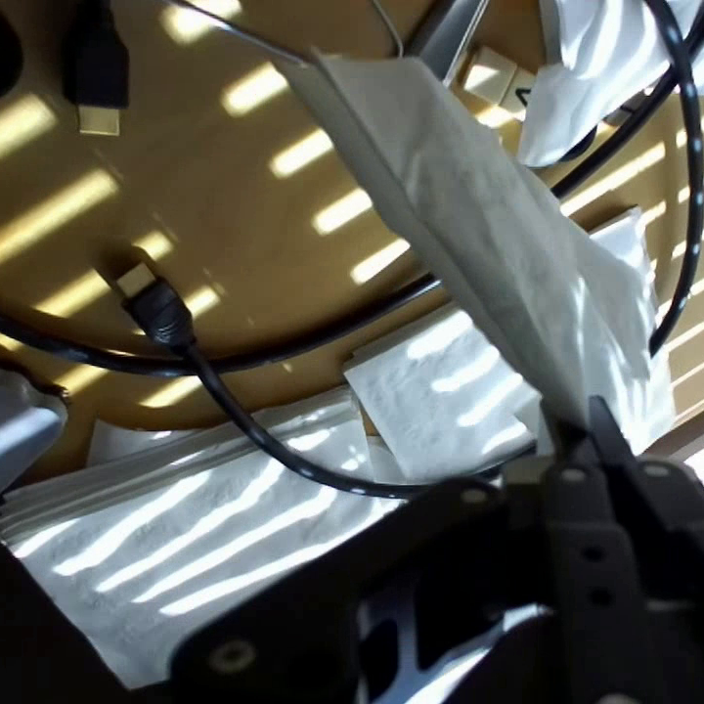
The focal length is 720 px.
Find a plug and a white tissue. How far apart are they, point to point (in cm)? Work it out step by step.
Plug: pixel (98, 62), depth ≈ 23.2 cm
White tissue: pixel (611, 50), depth ≈ 28.5 cm
Offset in the image plane ≈ 18.0 cm
Depth offset = 28.5 − 23.2 = 5.3 cm
Distance = √(offset in the image plane² + depth offset²) = √(18.0² + 5.3²) = 18.8 cm
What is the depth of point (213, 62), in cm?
25.8
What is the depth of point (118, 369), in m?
0.29
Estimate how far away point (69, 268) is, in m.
0.28
